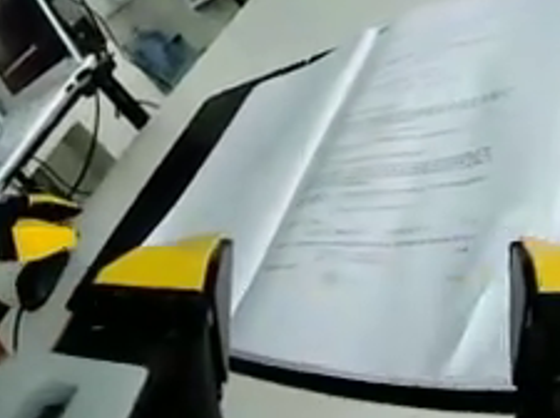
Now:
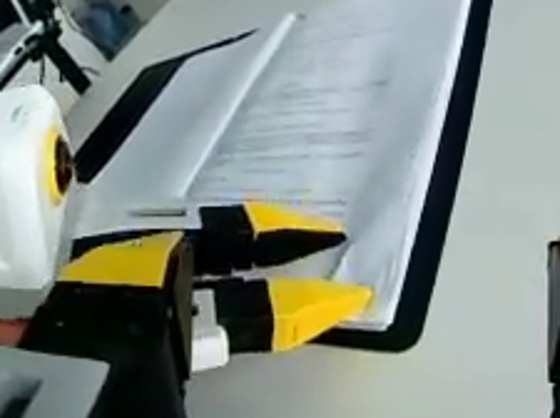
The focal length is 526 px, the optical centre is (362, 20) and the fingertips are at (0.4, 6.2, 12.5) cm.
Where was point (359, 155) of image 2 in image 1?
[480, 181]
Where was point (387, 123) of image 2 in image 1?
[508, 142]
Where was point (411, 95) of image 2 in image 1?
[532, 109]
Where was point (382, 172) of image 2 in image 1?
[512, 199]
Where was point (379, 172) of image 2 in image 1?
[509, 199]
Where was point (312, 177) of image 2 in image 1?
[427, 212]
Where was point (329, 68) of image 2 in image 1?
[428, 85]
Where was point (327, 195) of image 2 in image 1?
[448, 230]
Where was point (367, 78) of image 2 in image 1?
[474, 93]
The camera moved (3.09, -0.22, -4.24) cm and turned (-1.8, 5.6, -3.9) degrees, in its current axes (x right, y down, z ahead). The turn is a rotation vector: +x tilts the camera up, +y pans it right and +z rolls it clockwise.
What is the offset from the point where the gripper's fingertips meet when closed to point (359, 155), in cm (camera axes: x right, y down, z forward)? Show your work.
In image 1: (480, 181)
Lens distortion: too large to triangulate
Estimated depth ≈ 28.8 cm
Right of the camera ≈ -0.2 cm
Down from the camera ≈ 7.6 cm
Offset = (right, down, depth) - fingertips = (-0.2, 7.6, 28.8) - (0.4, 6.2, 12.5) = (-0.6, 1.4, 16.3) cm
Between the fingers? no
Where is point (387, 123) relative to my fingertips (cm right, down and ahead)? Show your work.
In image 1: (508, 142)
Lens distortion: too large to triangulate
Estimated depth ≈ 30.1 cm
Right of the camera = (x - centre x) * depth / focal length = (387 - 362) * 30.1 / 526 = 1.4 cm
Down from the camera = (y - centre y) * depth / focal length = (123 - 20) * 30.1 / 526 = 5.9 cm
Offset = (right, down, depth) - fingertips = (1.4, 5.9, 30.1) - (0.4, 6.2, 12.5) = (1.0, -0.3, 17.6) cm
Between the fingers? no
